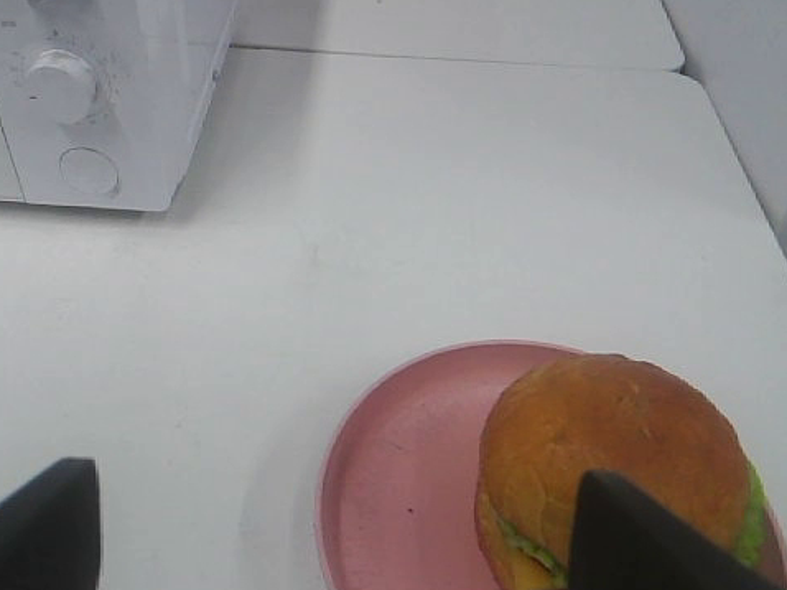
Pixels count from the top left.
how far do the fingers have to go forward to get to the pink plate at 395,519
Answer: Around 224 millimetres to go.
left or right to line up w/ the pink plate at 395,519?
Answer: Going by the photo, right.
